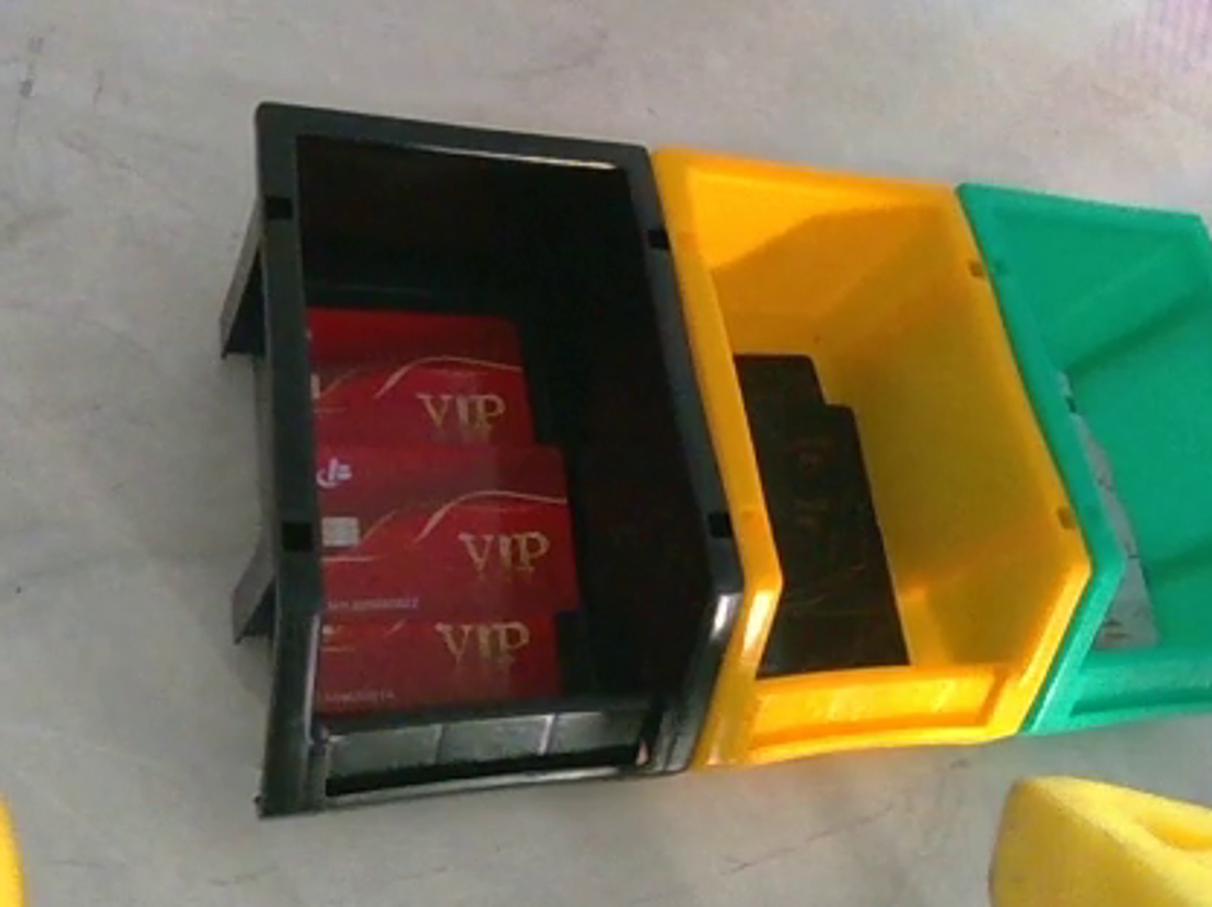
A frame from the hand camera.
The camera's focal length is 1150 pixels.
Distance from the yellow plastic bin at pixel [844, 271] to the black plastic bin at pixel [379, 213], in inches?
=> They're about 7.0 in apart.
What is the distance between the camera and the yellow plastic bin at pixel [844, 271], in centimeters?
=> Somewhere near 41.6 cm.
